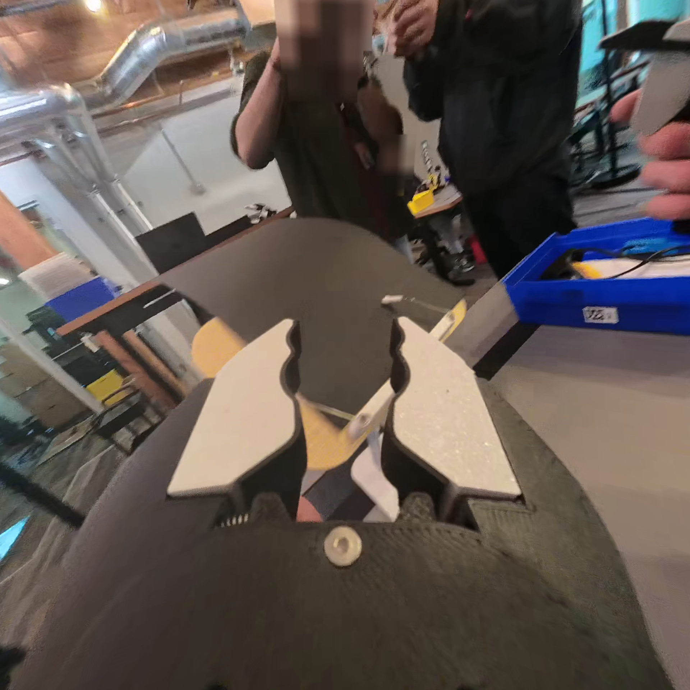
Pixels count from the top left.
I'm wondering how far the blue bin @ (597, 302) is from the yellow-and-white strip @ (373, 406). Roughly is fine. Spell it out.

forty-two centimetres

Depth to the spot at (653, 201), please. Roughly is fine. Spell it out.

twenty-four centimetres

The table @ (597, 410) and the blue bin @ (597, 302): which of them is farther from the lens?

the blue bin

